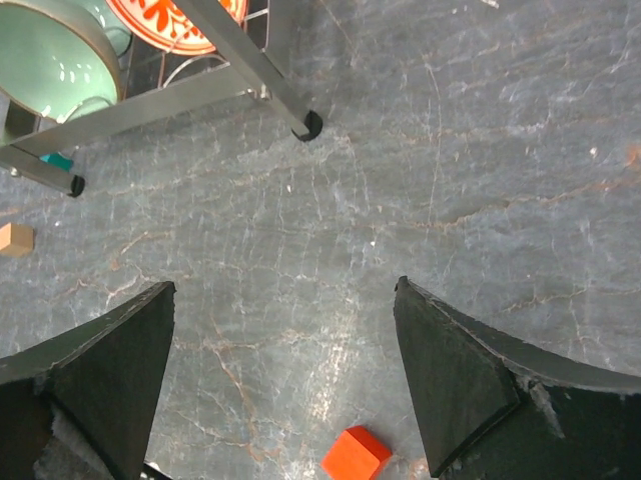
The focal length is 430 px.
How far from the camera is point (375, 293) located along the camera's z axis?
27.8 centimetres

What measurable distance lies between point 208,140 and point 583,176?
276mm

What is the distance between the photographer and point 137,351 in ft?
0.353

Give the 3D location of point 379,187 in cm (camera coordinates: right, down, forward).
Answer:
(3.9, -3.6, 29.6)

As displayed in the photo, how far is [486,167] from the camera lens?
272 millimetres

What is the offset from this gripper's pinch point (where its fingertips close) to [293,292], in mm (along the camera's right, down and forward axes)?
(-6, 19, 151)

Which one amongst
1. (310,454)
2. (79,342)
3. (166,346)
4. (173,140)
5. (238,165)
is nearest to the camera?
(79,342)

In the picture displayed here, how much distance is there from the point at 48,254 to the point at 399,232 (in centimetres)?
35.5

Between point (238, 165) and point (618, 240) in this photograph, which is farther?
point (238, 165)

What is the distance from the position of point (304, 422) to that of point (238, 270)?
117mm

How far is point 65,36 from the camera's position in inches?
13.04

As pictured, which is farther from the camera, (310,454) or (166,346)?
(310,454)

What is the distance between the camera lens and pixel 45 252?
16.60 inches

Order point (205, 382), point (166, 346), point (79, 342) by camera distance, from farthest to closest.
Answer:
point (205, 382) → point (166, 346) → point (79, 342)

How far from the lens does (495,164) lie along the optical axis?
0.271 meters

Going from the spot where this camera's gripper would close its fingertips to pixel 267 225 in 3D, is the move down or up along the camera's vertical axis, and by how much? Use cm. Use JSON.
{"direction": "up", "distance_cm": 2.8}

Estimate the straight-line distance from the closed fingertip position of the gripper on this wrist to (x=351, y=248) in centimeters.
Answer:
14.8

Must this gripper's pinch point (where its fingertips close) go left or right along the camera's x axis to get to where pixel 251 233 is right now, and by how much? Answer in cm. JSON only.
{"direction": "left", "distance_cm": 4.0}

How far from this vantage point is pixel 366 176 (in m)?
0.303

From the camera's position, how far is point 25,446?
0.061 m

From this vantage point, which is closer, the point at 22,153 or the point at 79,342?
the point at 79,342

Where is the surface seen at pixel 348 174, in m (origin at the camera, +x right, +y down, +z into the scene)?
(0.019, -0.046, 0.309)

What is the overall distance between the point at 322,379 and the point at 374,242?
0.095 meters

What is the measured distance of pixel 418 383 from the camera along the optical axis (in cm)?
12.4

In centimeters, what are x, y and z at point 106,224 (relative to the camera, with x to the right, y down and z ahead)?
(-20.3, -1.5, 39.5)

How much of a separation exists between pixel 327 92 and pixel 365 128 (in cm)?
4.8
